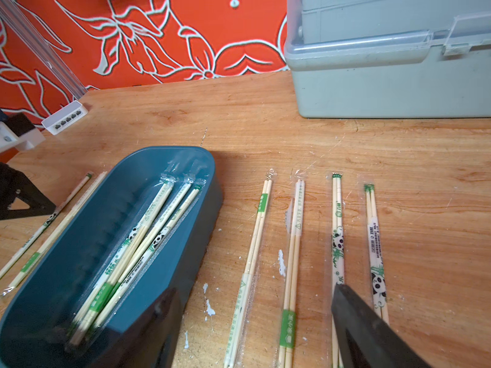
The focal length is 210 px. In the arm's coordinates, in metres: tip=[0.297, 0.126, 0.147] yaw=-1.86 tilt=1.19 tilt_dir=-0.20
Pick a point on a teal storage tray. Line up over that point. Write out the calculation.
Teal storage tray: at (28, 344)
Spot straight below the gripper: (286, 334)
Gap right in the picture ≈ -0.255 m
Gap up in the picture ≈ -0.009 m
Picture right, in the arm's axes = (cos(yaw), sin(yaw)) = (cos(-1.86), sin(-1.86)) = (-0.285, -0.958)
Picture up, in the arm's axes = (-sin(yaw), cos(yaw)) = (0.958, -0.285)
Move = gap right × picture right + gap up × picture up = -0.255 × (-0.285, -0.958) + (-0.009) × (0.958, -0.285) = (0.064, 0.247) m
Target = tip + move = (0.297, 0.126) + (0.064, 0.247) = (0.361, 0.373) m
Length of the move = √(0.064² + 0.247²) = 0.255 m
Lined up before the move (within 0.02 m)? 0.255 ≥ 0.02, so no
